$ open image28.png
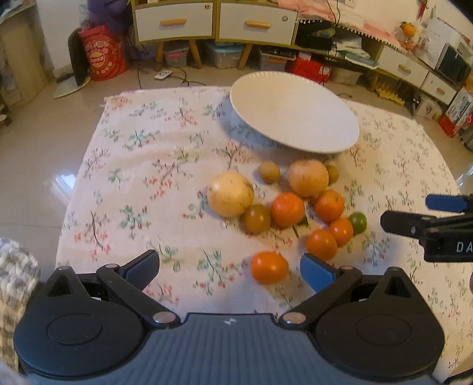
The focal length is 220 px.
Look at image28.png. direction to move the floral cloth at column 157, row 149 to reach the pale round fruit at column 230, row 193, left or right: right
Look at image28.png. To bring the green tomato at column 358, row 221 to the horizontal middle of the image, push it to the left.
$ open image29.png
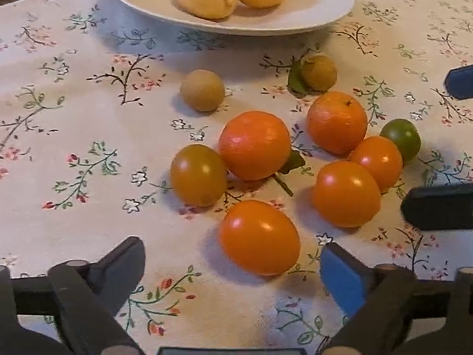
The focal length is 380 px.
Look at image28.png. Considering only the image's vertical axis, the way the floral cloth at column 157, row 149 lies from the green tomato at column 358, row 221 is up.
